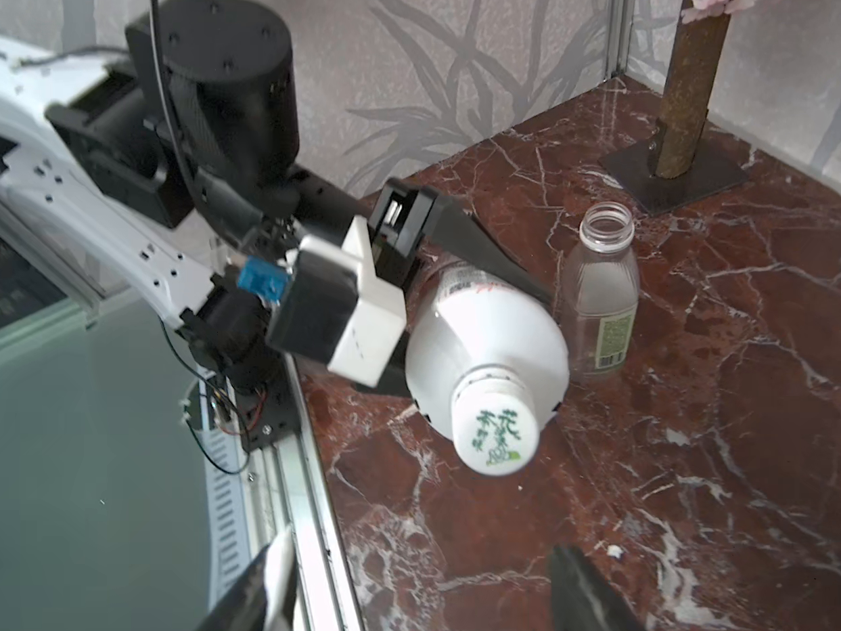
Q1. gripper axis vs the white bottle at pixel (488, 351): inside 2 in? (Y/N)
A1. Y

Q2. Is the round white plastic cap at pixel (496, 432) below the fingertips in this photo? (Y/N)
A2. N.

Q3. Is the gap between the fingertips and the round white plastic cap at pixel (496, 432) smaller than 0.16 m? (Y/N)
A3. Y

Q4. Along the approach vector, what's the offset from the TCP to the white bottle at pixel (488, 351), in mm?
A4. The white bottle at pixel (488, 351): 95 mm.

